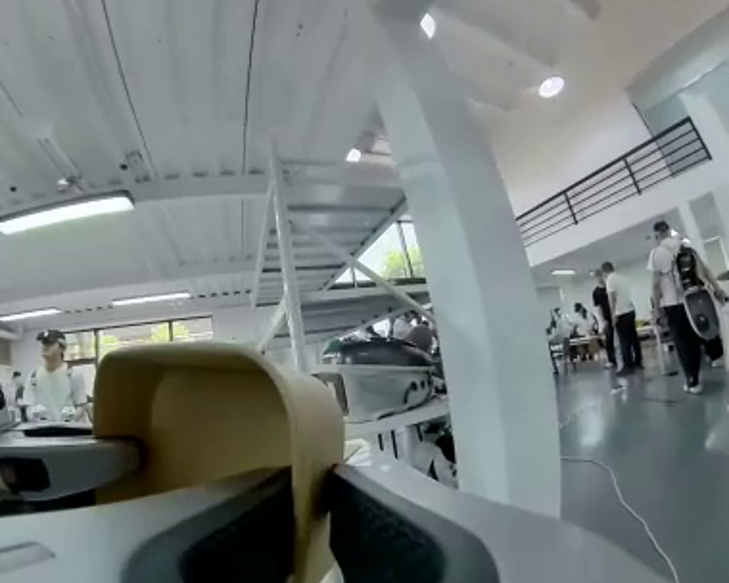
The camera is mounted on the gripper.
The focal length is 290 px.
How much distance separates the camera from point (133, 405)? Close to 12.6 centimeters.
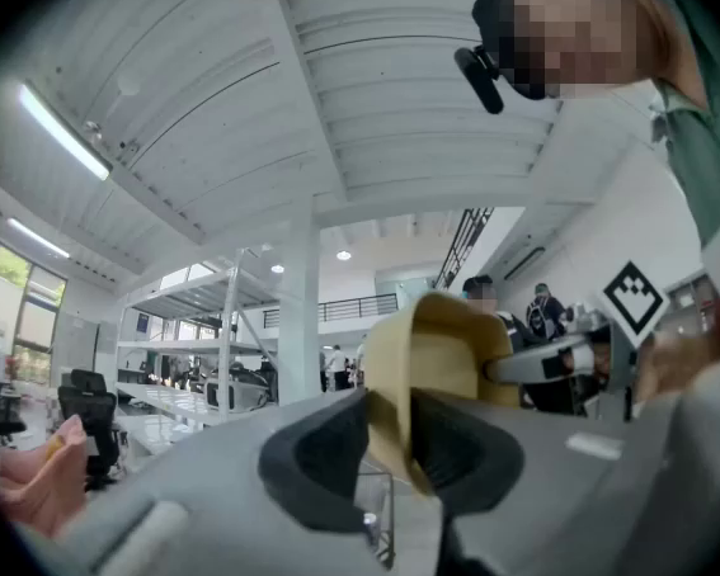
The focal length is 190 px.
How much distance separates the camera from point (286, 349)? Close to 108.0 centimeters.
